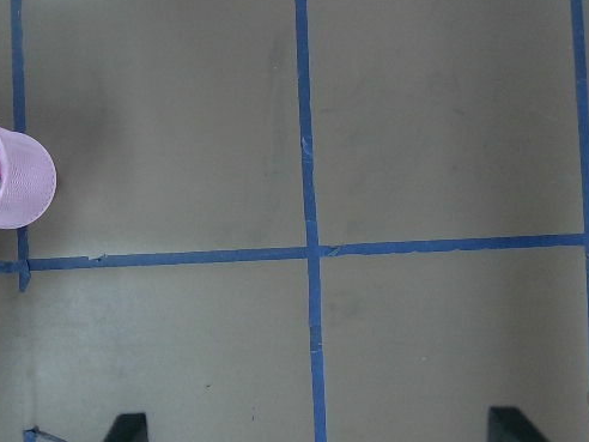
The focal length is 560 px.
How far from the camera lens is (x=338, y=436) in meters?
0.477

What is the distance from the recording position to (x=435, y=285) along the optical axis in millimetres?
481

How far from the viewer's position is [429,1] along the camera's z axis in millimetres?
483

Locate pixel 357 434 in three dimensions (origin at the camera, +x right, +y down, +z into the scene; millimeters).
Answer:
(54, 182, 478)

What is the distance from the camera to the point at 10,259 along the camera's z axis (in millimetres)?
466

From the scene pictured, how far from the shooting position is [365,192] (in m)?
0.480

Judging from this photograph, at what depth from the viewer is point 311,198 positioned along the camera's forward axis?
47.8 centimetres

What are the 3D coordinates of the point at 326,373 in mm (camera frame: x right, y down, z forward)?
(27, 130, 477)

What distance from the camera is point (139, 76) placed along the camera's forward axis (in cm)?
47.2

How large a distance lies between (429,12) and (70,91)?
0.315m

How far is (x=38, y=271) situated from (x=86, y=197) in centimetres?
7.5

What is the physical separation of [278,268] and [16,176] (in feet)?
0.709

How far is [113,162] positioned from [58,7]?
14.1 cm

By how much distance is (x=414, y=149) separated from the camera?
48.1 cm

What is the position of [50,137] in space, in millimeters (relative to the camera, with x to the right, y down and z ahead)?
(-208, -72, 469)

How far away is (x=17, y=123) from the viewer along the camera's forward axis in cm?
46.7

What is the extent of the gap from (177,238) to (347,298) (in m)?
0.154

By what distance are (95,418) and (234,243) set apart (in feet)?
0.624
